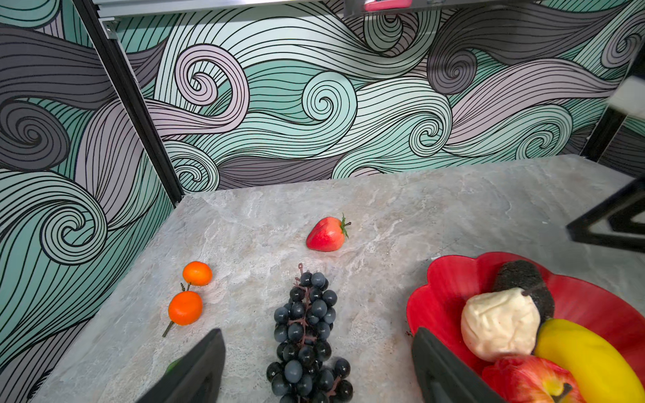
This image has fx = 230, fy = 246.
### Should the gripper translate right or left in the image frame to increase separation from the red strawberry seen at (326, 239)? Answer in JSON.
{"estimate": "left"}

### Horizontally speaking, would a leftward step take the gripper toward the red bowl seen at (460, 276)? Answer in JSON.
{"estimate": false}

